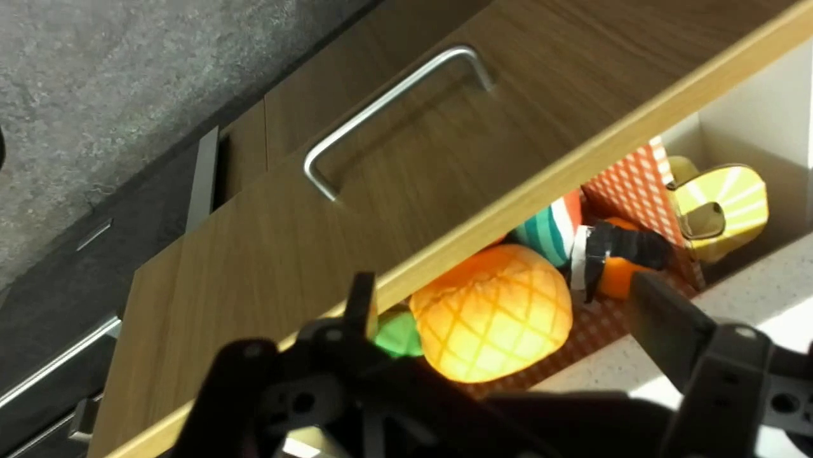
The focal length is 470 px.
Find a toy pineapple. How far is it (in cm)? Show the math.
Pixel: (499, 317)
Edges: (422, 350), (564, 279)
Apparent span = sqrt((564 - 422)^2 + (350 - 279)^2) = 159 px
Real span ≈ 9.8 cm
Distance = focal length * real span / apparent span = 470 * 9.8 / 159 = 29.0 cm
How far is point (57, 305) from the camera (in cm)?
74.4
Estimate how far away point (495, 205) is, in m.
0.201
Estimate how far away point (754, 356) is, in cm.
10.4
